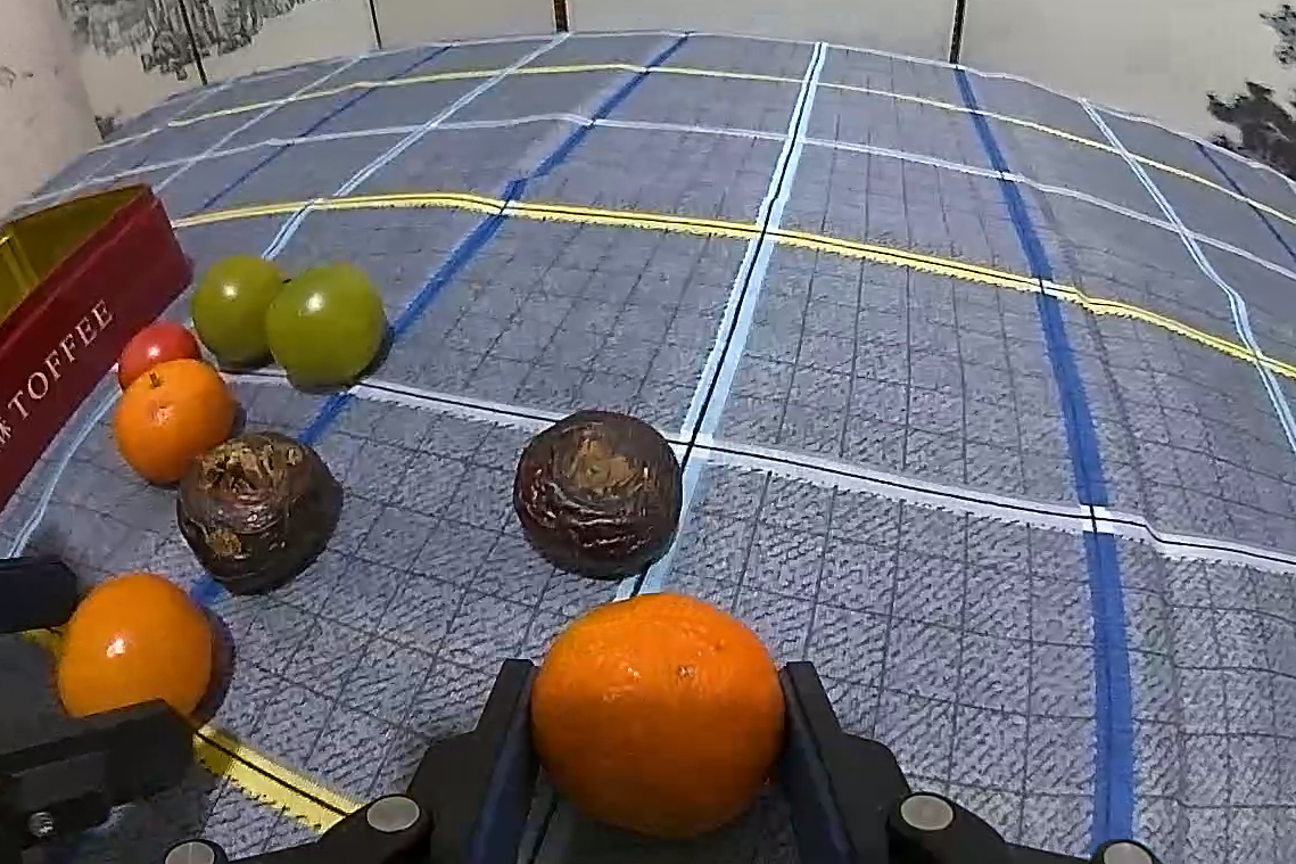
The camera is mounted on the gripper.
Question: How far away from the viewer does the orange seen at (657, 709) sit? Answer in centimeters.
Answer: 9.5 cm.

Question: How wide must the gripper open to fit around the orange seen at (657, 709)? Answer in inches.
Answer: 1.5 in.

